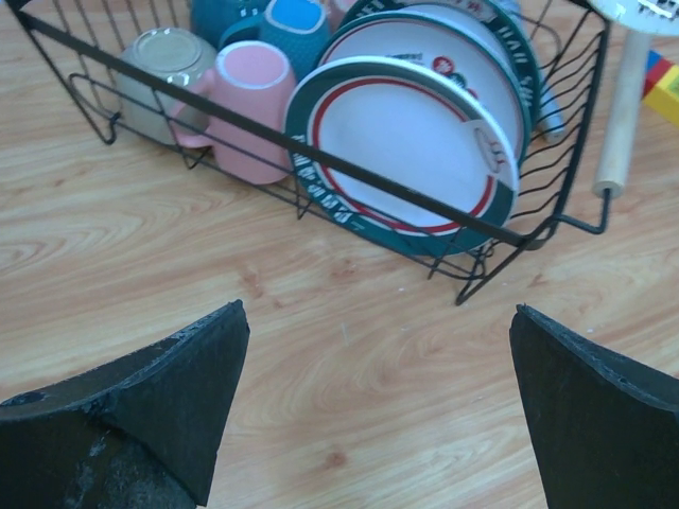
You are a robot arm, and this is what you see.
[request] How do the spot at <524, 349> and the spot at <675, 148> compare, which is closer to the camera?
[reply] the spot at <524, 349>
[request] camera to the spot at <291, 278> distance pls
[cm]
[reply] around 43.4 centimetres
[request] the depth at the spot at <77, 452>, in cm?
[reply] around 6.9 centimetres
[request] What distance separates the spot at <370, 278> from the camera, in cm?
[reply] around 44.1 centimetres
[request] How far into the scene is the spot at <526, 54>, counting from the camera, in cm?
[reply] around 35.6 centimetres
